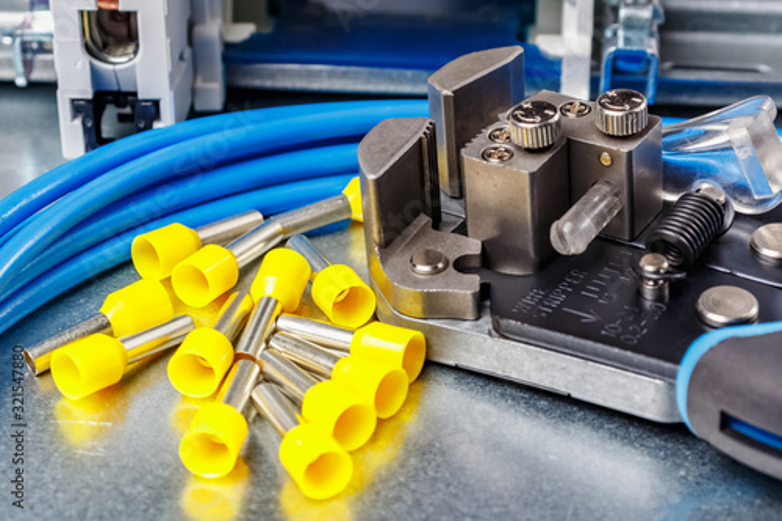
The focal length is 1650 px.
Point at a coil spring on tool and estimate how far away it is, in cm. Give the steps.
Location: (688, 229)
Opposite edges: (654, 252), (726, 201)
Size in the image = √((726 − 654)² + (252 − 201)²) = 88 px
Actual size ≈ 1.4 cm
Depth = focal length × actual size ÷ size in the image = 1650 × 1.4 ÷ 88 = 26.2 cm
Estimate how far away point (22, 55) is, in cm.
33.6
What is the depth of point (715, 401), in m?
0.234
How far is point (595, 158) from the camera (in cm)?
26.1
